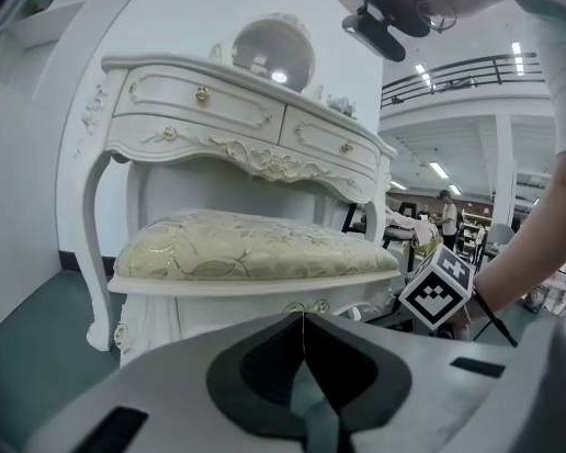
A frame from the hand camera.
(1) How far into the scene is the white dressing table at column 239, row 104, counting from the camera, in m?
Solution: 0.347
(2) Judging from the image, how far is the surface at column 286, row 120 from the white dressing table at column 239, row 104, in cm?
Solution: 12.6
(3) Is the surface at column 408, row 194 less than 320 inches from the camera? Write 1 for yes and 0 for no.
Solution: 1
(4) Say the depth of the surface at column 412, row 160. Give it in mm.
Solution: 3806
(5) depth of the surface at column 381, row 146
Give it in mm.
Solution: 518
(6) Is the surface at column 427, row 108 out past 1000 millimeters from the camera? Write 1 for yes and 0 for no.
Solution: 1
